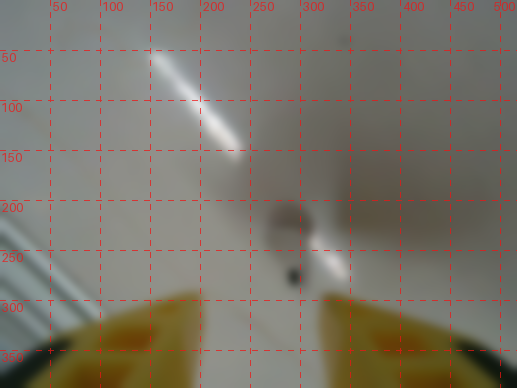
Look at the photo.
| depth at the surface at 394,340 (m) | 0.070 |
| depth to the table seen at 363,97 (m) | 0.090 |
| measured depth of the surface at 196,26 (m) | 0.094 |
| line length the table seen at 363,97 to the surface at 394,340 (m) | 0.064 |
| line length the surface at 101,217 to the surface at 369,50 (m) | 0.119 |
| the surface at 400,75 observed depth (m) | 0.086 |
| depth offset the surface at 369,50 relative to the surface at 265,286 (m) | -0.042 |
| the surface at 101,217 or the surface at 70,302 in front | surface at 101,217 |
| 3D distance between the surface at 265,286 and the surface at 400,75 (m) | 0.088 |
